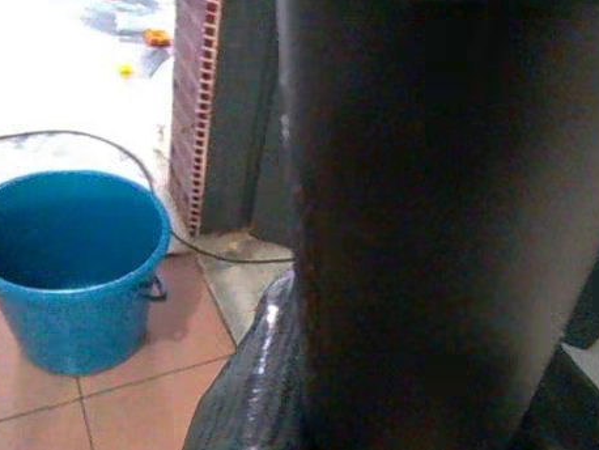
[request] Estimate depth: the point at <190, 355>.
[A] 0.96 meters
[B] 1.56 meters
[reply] [A] 0.96 meters
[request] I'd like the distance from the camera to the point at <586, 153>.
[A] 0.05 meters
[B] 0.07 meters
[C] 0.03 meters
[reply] [A] 0.05 meters
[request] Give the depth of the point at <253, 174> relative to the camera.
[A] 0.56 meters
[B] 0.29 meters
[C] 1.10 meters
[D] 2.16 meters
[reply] [C] 1.10 meters
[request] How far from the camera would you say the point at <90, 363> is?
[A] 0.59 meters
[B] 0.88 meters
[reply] [B] 0.88 meters
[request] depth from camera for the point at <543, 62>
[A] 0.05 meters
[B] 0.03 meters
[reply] [A] 0.05 meters
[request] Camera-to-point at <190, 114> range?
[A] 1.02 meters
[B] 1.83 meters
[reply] [A] 1.02 meters
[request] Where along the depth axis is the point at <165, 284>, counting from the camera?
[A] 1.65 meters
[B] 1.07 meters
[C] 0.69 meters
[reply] [B] 1.07 meters
